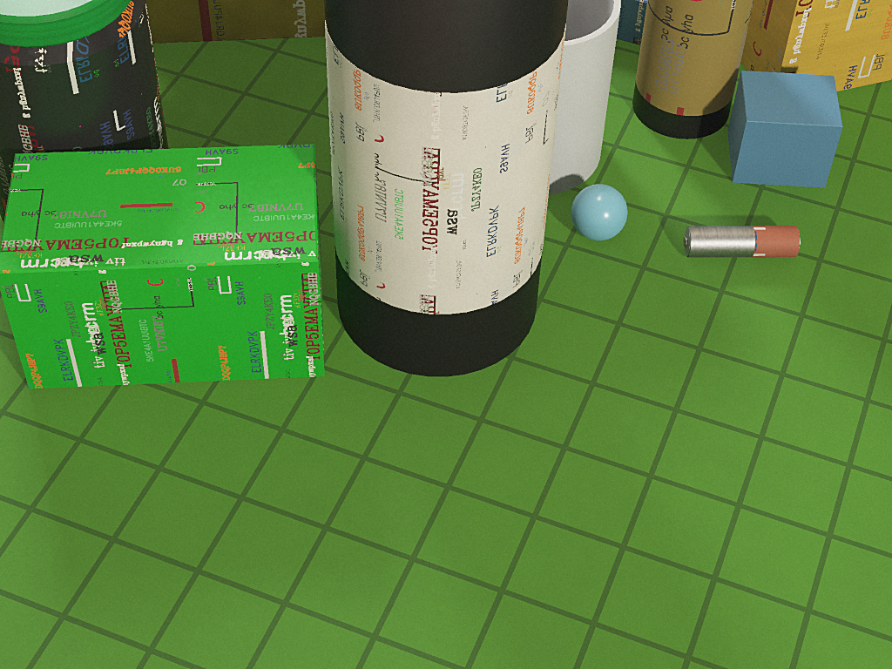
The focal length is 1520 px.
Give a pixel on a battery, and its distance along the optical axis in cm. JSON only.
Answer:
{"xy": [741, 241], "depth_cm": 68.3}

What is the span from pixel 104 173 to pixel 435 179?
148 mm

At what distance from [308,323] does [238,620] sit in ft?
0.406

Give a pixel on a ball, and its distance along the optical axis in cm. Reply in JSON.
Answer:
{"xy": [599, 212], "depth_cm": 67.9}

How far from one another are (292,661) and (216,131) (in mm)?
294

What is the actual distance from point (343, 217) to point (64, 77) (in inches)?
4.88

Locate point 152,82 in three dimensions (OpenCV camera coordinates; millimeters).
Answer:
(-125, -107, 646)

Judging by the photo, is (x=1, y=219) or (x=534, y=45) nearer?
(x=534, y=45)

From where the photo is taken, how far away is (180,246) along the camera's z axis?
59.0cm

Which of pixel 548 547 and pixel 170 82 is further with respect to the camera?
pixel 170 82

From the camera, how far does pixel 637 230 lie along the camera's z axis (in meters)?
0.703

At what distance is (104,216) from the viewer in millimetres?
600

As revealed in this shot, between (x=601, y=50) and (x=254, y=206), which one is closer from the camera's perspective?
(x=254, y=206)

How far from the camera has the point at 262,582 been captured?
0.575 metres

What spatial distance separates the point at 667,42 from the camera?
70.8 cm

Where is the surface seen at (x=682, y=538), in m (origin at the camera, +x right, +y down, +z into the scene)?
(0.092, 0.080, 0.592)

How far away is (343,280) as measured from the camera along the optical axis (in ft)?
2.081

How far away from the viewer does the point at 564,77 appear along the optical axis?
664 millimetres

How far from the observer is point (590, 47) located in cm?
65.8
